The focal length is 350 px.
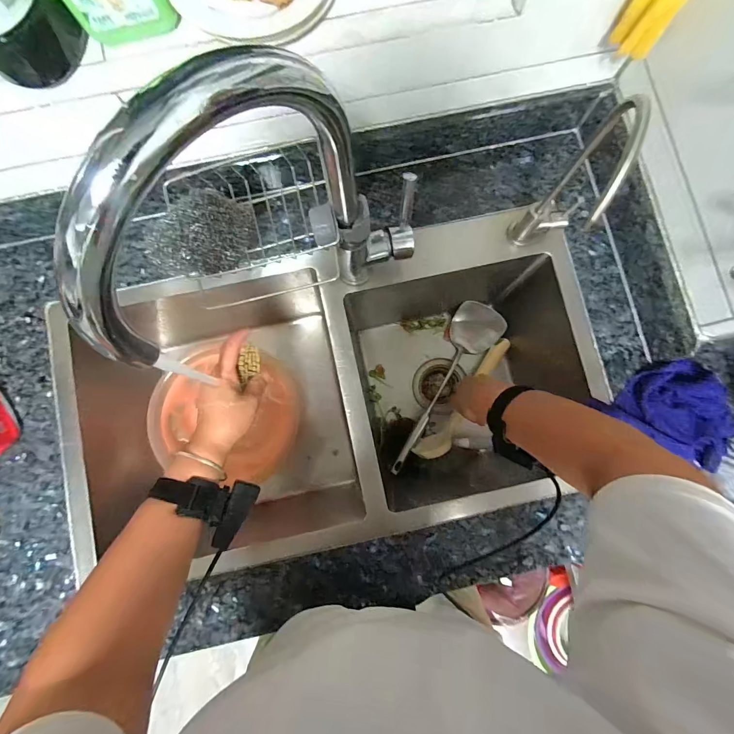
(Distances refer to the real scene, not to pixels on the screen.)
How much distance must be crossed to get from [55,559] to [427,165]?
75.6cm

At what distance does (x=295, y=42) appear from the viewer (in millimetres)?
345

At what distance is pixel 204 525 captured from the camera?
0.36 meters

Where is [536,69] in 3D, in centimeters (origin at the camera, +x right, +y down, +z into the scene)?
(21.1, -37.1, 44.2)

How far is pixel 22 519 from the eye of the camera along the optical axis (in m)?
0.47

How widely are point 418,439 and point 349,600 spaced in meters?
0.28

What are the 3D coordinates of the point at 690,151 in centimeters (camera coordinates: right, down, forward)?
(37.6, -25.1, 41.3)

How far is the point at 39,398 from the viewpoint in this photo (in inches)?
19.45

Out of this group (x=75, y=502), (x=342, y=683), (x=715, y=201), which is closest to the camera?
(x=342, y=683)

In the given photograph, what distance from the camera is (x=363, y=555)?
0.47 metres

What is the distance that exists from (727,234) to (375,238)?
38.8cm

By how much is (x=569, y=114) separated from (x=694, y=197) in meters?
0.22

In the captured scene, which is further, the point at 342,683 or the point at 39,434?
the point at 39,434

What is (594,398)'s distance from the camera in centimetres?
50.3

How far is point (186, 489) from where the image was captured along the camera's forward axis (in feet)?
1.13

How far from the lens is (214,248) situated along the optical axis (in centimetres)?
37.0

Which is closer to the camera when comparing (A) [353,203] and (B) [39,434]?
(A) [353,203]

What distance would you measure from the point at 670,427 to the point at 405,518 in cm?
36.0

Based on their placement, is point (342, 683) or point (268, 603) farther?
point (268, 603)

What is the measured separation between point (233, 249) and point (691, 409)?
1.978ft

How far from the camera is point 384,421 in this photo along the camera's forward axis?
27.11 inches

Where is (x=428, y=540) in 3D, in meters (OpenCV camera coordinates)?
(0.082, 0.230, 0.469)

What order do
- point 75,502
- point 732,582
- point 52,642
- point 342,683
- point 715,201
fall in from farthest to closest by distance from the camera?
point 75,502
point 715,201
point 52,642
point 342,683
point 732,582
